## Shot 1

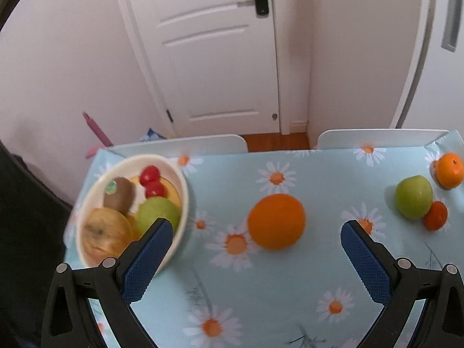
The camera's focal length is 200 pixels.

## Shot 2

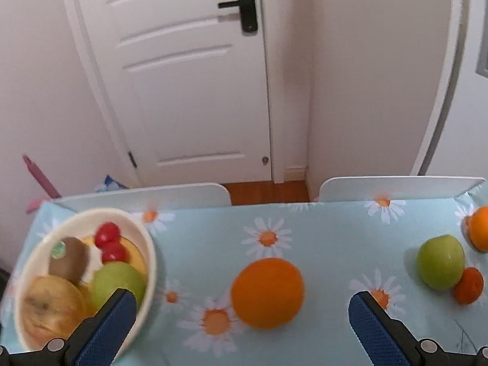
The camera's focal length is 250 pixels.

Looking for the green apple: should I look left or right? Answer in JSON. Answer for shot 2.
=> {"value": "right"}
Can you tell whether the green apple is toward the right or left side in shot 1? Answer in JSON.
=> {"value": "right"}
